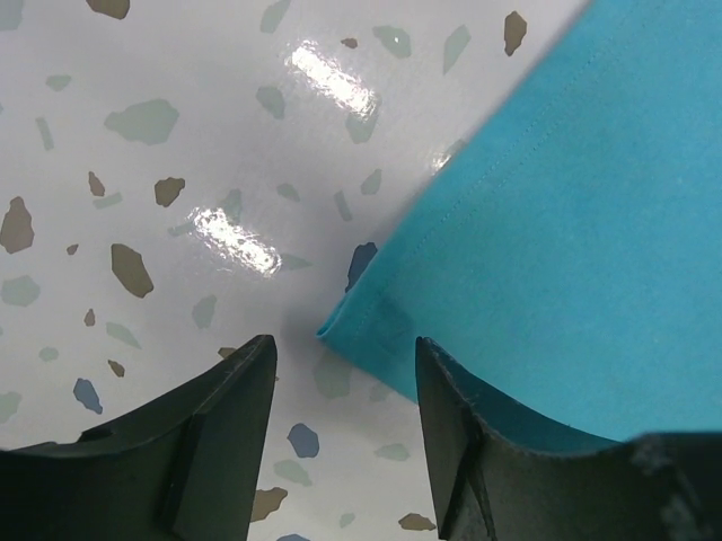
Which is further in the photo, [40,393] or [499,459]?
[40,393]

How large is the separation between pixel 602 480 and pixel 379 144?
126 mm

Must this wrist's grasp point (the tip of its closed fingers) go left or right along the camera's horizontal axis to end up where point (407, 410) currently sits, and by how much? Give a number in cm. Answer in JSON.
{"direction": "right", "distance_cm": 2.3}

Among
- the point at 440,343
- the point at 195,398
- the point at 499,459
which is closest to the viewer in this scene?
the point at 499,459

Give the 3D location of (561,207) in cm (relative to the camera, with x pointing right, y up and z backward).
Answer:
(6.6, 2.3, -15.0)

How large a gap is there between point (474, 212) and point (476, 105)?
0.035 metres

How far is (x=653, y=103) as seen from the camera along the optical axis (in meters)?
0.142

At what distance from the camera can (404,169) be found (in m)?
0.150

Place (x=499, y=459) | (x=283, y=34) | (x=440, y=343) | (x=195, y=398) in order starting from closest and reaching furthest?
(x=499, y=459)
(x=195, y=398)
(x=283, y=34)
(x=440, y=343)

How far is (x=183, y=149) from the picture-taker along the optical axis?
14.9cm

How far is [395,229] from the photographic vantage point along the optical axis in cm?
15.4

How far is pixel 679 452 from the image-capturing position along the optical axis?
33 mm

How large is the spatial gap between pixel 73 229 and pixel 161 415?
108 millimetres

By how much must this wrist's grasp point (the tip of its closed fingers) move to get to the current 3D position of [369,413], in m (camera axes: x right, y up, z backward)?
(0.009, -0.030, -0.022)

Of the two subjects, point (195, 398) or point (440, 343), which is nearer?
point (195, 398)

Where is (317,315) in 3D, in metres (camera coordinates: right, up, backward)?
(-0.019, -0.015, -0.162)

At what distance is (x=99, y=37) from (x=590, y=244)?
0.178 meters

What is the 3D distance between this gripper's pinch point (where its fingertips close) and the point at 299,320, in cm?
2.3

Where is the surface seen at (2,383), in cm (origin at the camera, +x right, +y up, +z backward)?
(-14.3, -4.3, -17.0)

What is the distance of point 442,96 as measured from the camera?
5.67 inches

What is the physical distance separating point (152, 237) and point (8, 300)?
0.062 meters

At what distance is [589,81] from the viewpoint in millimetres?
141

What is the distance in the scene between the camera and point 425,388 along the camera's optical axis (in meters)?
0.121

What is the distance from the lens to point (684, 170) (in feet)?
0.483

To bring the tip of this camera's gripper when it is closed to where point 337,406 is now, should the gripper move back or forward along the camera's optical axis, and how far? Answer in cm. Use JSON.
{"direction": "forward", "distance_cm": 2.2}

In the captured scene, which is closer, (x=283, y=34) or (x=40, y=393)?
(x=283, y=34)

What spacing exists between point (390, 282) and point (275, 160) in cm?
5.8
